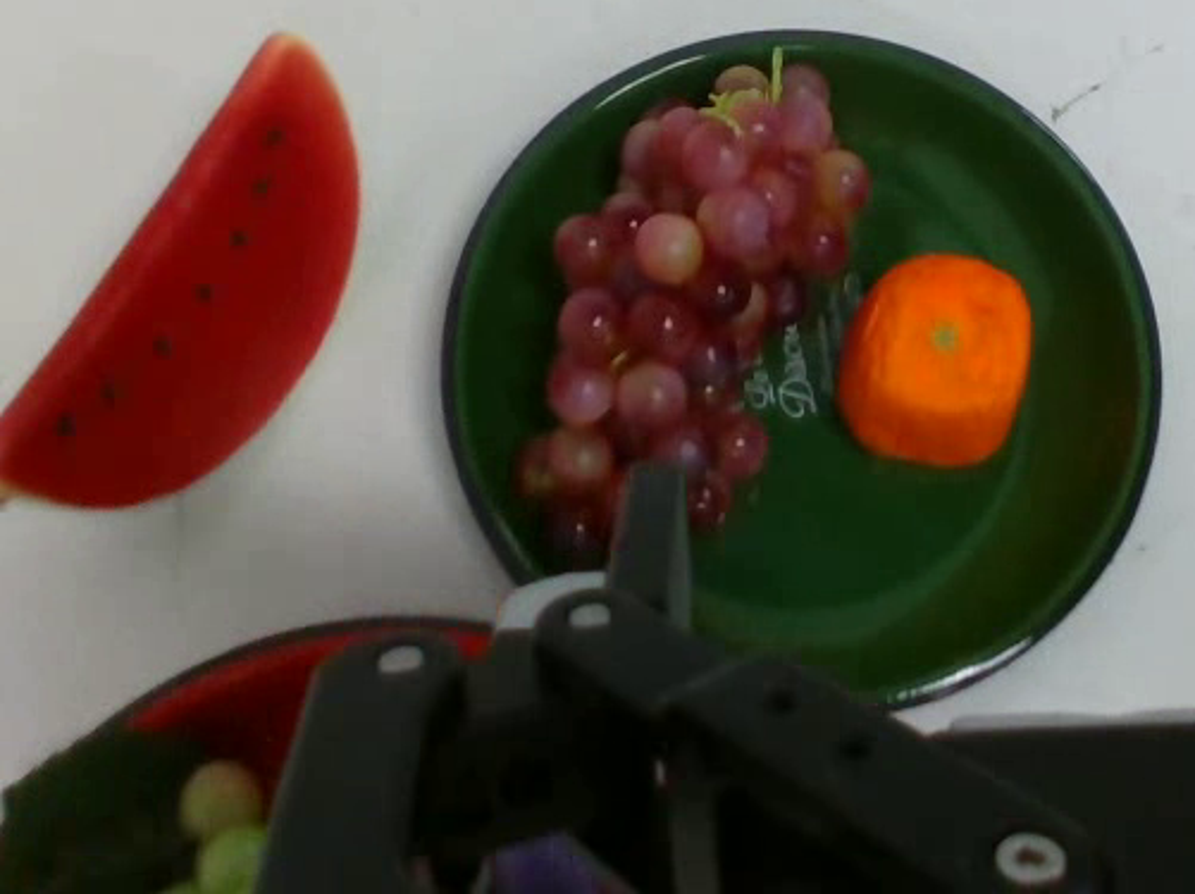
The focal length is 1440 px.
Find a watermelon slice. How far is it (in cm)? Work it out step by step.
Pixel: (180, 289)
Endpoints: (73, 506), (347, 118)
Span in the image = sqrt((347 - 73)^2 + (506 - 118)^2) = 475 px
Actual span ≈ 14.0 cm
Depth = focal length * actual span / span in the image = 1440 * 14.0 / 475 = 42.4 cm
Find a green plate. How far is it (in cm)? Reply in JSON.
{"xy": [1050, 559], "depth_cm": 44.0}
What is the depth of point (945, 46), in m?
0.527
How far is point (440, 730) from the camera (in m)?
0.123
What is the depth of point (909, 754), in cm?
10.4
